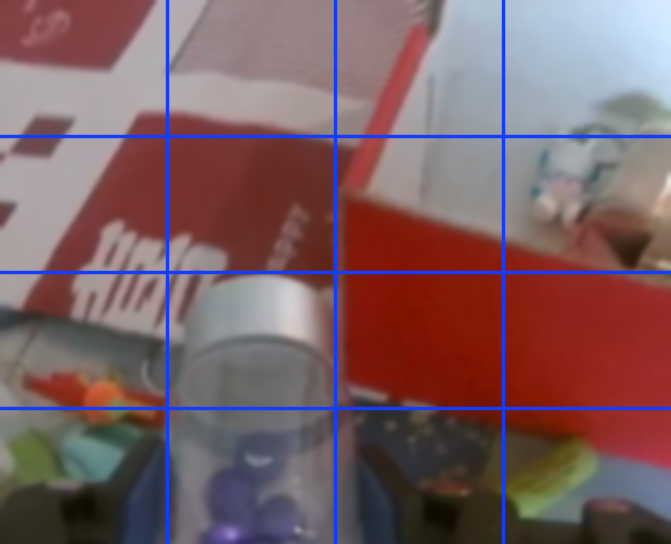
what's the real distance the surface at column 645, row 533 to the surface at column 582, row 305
Going straight from the surface at column 645, row 533 to the surface at column 582, row 305 covers 117 millimetres.
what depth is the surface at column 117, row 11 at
The photo places the surface at column 117, row 11 at a depth of 443 millimetres.
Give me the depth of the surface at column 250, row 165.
The surface at column 250, row 165 lies at roughly 346 millimetres from the camera.
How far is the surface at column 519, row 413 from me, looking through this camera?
The z-distance from the camera to the surface at column 519, row 413 is 256 millimetres.
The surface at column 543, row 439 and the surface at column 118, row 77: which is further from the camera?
Of the surface at column 543, row 439 and the surface at column 118, row 77, the one farther from the camera is the surface at column 118, row 77.
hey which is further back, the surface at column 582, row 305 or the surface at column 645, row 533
Between the surface at column 582, row 305 and the surface at column 645, row 533, the more distant from the lens is the surface at column 582, row 305.
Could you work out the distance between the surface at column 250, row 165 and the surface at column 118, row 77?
distance from the surface at column 250, row 165 to the surface at column 118, row 77 is roughly 117 millimetres
